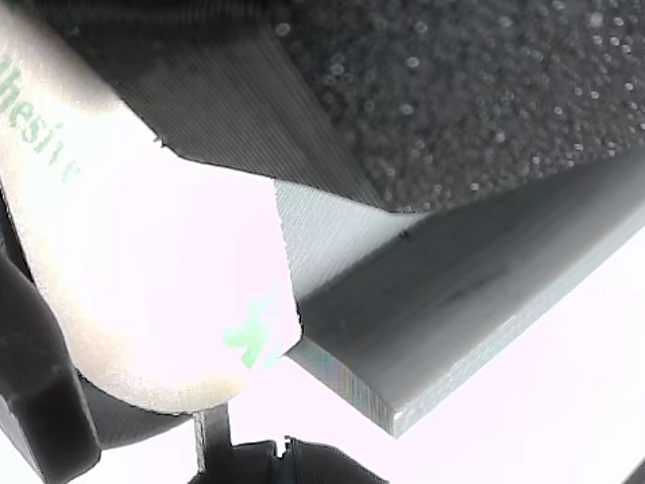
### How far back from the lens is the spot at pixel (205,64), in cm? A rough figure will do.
6cm

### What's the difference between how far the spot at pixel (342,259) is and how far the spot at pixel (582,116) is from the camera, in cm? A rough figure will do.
6cm

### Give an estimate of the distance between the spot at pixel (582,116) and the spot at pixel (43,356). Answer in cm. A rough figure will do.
5cm

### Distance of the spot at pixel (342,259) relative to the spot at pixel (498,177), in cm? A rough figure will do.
6cm

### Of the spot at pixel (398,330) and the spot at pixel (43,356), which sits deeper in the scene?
The spot at pixel (398,330)

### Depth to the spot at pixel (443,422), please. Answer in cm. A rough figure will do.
31cm

